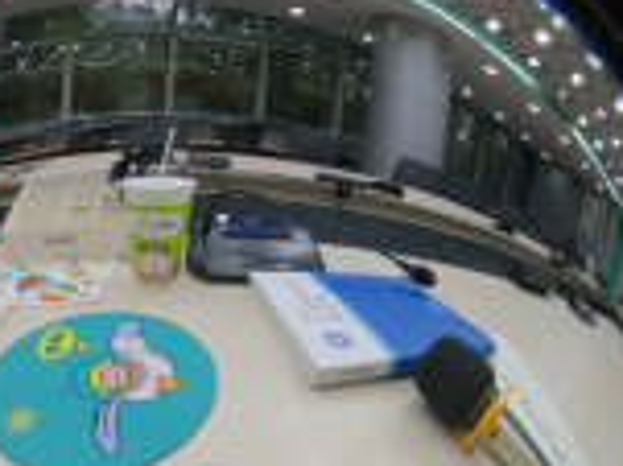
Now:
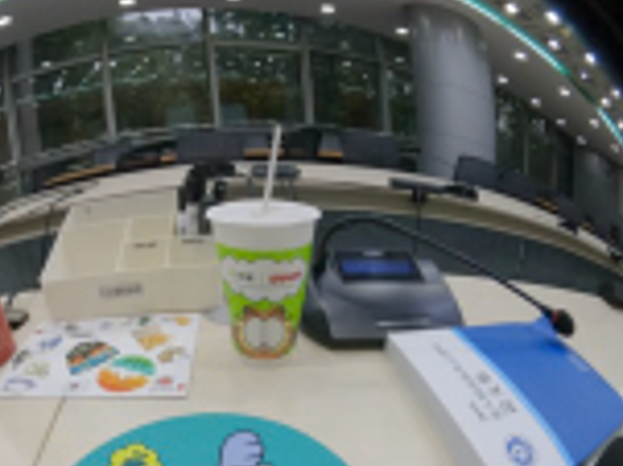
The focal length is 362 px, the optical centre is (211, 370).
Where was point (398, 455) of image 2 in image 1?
[239, 340]
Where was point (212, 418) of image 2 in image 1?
[113, 314]
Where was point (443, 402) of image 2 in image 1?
[278, 308]
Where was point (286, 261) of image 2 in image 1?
[169, 213]
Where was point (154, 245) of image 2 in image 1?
[88, 208]
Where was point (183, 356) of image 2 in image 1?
[99, 282]
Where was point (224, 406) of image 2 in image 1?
[122, 309]
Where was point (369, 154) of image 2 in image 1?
[308, 151]
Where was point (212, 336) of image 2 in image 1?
[122, 272]
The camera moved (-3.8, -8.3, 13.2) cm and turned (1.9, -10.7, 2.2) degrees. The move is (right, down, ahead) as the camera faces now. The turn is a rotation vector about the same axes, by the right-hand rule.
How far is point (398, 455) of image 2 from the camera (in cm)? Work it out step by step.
Same point in image 1: (239, 340)
Lens distortion: too large to triangulate
Depth by eye ≈ 23.3 cm
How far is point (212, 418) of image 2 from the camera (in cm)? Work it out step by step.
Same point in image 1: (113, 314)
Lens distortion: small
Without the rotation = (113, 314) rotated by (-1.9, 10.7, -2.2) degrees = (181, 330)
Shift in y = 330 - 418 = -88 px
Pixels from centre = 330 - 370 = -40 px
Depth = (focal length * move down - pixels from centre * move ahead) / shift = (362 * (-8.3) - (-40) * 13.2) / (-88) = (-3004.6 - (-528)) / (-88) = -2476.6 / (-88) = 28.1 cm
